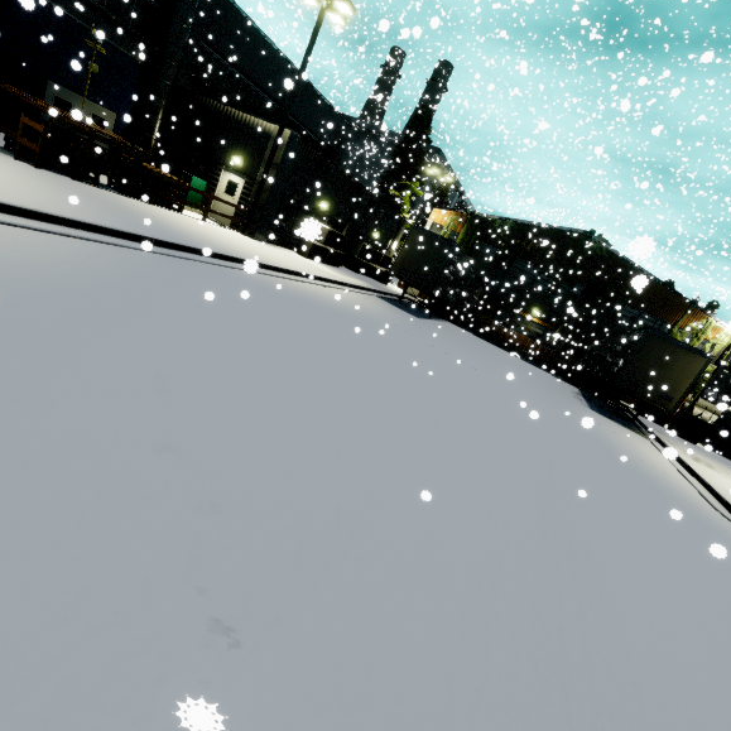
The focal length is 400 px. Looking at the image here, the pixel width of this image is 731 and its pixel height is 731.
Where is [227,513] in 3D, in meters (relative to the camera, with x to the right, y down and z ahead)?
(-1.08, 1.16, 3.13)

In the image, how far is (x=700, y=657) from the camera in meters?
4.31

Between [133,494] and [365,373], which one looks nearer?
[133,494]

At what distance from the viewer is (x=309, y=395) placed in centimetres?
592

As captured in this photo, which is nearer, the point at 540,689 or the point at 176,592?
the point at 176,592

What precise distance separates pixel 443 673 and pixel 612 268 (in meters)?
35.2

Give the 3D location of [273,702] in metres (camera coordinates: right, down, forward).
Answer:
(-0.48, 1.77, 2.09)

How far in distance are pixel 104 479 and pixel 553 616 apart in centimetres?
407

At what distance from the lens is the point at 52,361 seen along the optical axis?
153 inches

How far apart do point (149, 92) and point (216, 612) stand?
24138mm

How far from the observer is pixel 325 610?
2.74 m

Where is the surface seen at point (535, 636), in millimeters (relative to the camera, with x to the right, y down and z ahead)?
(1440, 2302, 3451)

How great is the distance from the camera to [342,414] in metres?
5.83

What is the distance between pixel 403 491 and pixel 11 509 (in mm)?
3485

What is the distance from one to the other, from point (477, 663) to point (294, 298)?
10407 mm

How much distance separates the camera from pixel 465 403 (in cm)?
966

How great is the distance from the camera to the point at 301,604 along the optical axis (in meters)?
2.70

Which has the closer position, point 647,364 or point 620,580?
point 620,580

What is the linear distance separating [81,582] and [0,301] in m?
3.95

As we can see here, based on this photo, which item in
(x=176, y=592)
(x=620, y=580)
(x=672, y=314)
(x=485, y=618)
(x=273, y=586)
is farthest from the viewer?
(x=672, y=314)

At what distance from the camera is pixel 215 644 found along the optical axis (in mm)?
2215

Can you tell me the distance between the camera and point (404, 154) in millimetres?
34230

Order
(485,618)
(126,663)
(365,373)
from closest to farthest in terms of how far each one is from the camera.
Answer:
(126,663)
(485,618)
(365,373)
